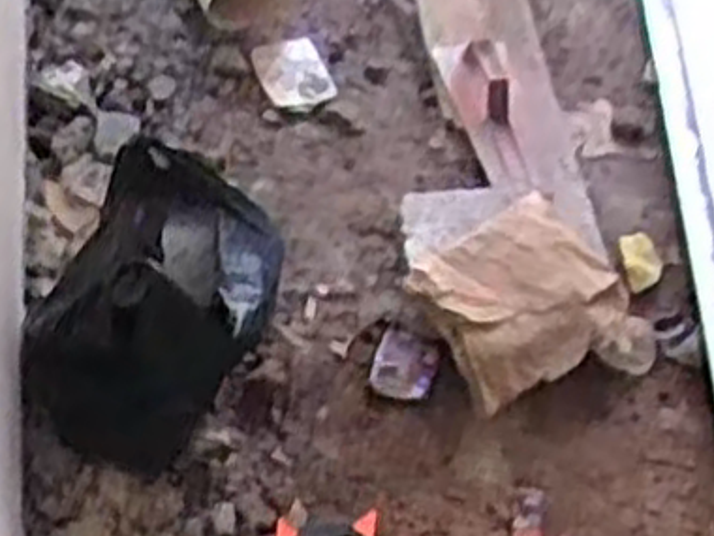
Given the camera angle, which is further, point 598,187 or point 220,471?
point 598,187

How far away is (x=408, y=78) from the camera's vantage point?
6.511 feet

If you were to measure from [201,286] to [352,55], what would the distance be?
26.26 inches

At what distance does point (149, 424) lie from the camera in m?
1.57

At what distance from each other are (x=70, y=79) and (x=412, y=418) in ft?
2.46

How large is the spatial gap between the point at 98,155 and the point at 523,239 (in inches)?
23.47

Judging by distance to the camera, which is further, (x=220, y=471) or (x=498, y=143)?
(x=498, y=143)

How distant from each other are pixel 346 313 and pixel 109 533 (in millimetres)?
429

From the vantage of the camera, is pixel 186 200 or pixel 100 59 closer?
pixel 186 200

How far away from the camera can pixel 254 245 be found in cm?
165.0

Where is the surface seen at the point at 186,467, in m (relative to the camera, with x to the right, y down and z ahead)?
(-0.201, 0.237, 1.575)

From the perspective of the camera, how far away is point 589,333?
1703 mm

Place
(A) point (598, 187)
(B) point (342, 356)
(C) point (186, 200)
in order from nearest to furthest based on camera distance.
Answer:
(C) point (186, 200) → (B) point (342, 356) → (A) point (598, 187)

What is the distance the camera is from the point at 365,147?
1.92 metres

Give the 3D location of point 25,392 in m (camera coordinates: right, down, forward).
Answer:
(-0.386, 0.144, 1.530)

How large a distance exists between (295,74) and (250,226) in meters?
0.42

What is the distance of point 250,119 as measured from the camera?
193.6 centimetres

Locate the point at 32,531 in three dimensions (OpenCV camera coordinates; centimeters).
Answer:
(-37.1, 30.3, 149.9)

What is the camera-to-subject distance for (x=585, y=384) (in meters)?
1.69

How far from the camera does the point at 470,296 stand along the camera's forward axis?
5.557 ft

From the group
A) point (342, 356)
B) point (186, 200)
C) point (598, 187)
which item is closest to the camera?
point (186, 200)

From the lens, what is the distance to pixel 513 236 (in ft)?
5.78

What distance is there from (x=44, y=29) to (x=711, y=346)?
1.06 m
